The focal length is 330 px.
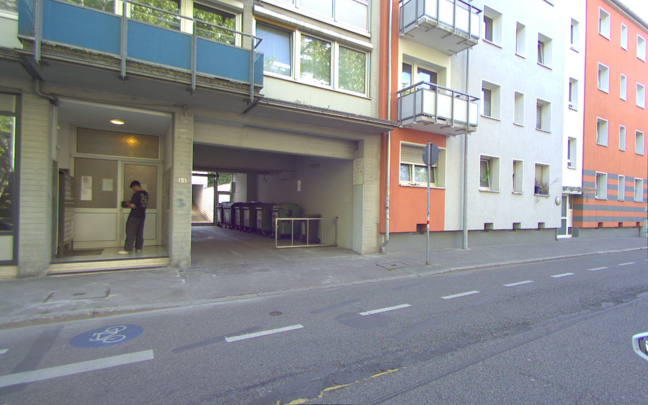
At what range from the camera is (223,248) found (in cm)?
973

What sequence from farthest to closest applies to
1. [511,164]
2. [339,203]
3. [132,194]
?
[511,164], [339,203], [132,194]

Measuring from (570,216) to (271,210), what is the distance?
15.2 meters

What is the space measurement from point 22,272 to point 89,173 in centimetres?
327

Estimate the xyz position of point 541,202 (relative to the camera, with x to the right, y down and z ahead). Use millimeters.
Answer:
(9711, -119, 14985)

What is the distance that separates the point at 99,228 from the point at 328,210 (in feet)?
22.6

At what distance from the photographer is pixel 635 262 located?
32.3 ft

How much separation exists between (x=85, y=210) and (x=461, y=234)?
11.6 metres

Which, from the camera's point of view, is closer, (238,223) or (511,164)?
(511,164)

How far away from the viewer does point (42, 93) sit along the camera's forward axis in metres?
6.16

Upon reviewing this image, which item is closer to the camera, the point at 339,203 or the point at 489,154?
the point at 339,203

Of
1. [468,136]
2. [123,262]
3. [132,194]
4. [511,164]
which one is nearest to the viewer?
[123,262]

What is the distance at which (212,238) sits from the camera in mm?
12159

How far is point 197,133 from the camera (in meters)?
8.13

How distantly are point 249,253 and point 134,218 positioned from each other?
2.88 metres

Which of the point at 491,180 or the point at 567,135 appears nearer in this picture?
the point at 491,180

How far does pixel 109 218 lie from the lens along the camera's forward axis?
8.92 m

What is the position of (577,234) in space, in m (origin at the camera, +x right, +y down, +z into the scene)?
(12.93, 1.47, 17.09)

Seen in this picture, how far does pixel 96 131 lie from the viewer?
8.75 metres

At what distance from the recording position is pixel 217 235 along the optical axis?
1375 cm

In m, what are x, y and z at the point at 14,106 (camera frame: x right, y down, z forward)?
(-5.72, -1.73, 6.10)

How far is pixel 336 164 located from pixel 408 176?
2.52m

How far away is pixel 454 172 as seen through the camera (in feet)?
39.1
